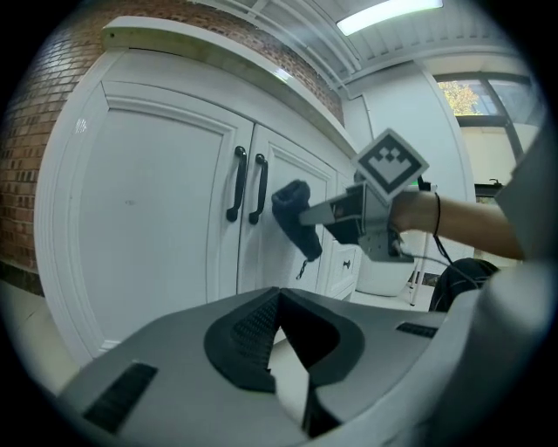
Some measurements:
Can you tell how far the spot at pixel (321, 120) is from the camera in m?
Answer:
0.306
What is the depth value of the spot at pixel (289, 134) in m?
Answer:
0.271
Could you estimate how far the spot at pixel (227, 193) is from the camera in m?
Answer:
0.201
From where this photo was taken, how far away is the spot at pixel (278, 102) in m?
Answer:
0.245
